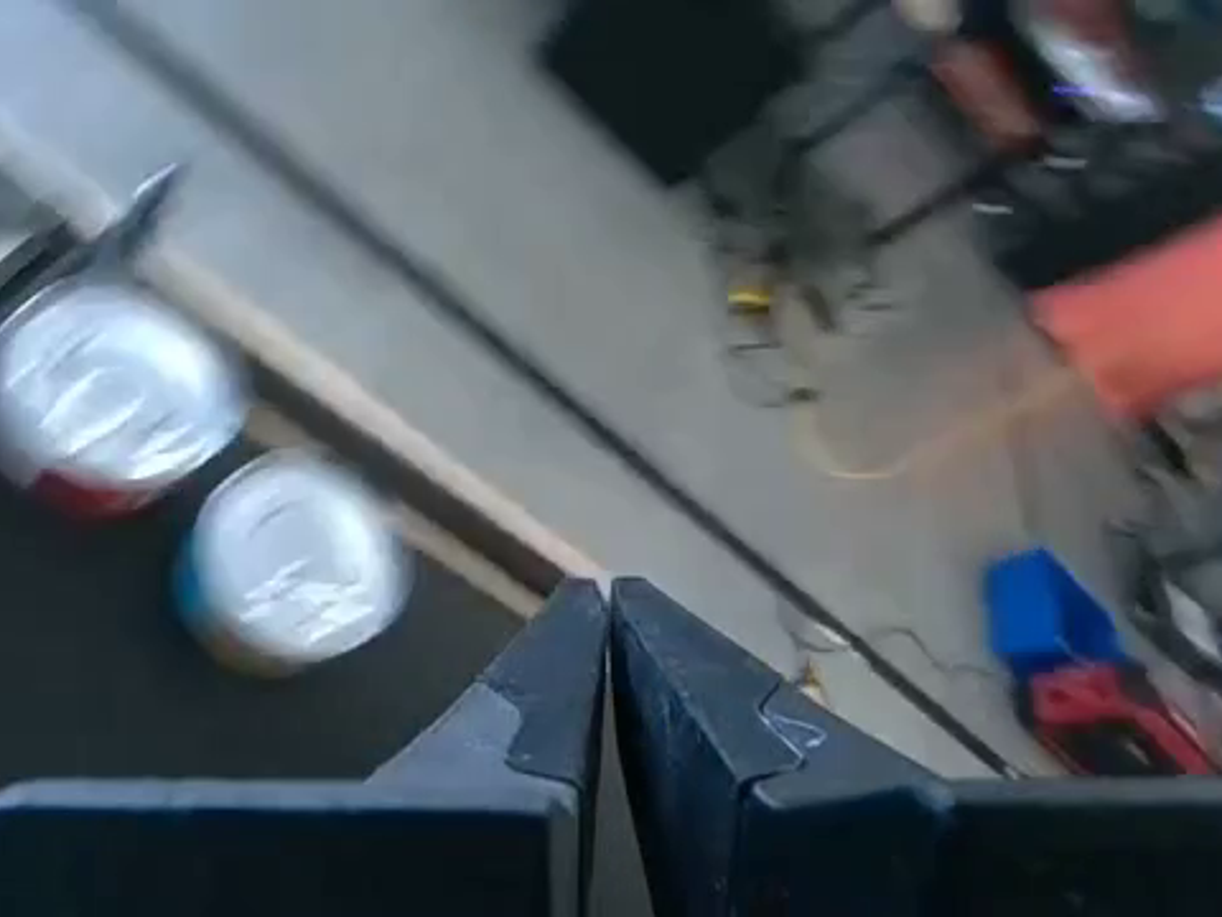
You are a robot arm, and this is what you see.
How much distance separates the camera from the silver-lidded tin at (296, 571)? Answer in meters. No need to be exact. Maybe 0.33 meters.
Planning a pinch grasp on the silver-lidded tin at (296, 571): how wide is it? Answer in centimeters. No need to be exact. Approximately 9 centimeters.
